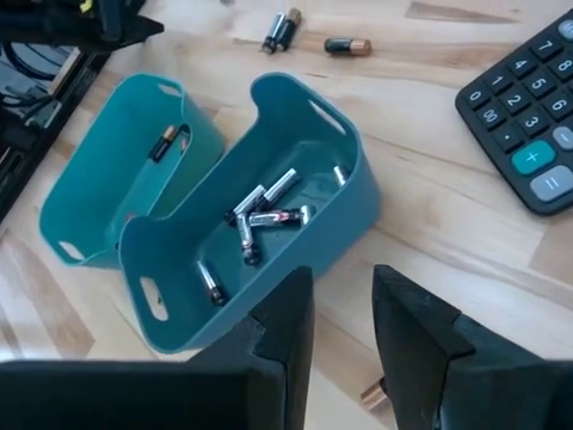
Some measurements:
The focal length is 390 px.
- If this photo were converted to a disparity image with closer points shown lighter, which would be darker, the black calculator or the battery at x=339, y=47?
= the battery
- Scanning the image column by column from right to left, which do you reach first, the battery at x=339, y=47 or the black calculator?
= the black calculator
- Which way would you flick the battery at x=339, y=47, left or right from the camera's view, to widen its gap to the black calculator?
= left
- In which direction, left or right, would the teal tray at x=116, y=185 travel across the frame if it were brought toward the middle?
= right
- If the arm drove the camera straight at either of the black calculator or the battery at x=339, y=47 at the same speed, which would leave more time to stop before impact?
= the battery
